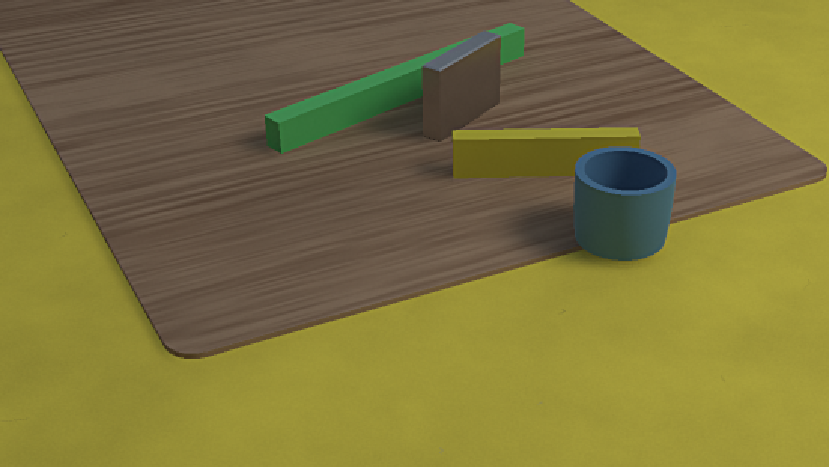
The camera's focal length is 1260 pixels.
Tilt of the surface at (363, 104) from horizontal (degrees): 90°
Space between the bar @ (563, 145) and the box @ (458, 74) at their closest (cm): 2.6cm
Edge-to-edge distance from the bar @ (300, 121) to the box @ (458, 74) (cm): 2.3cm
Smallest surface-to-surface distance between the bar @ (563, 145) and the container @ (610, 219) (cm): 3.2cm
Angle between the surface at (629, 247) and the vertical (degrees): 6°
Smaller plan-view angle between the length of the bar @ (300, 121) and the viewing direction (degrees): 48°
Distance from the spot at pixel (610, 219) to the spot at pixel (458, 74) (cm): 13.0cm
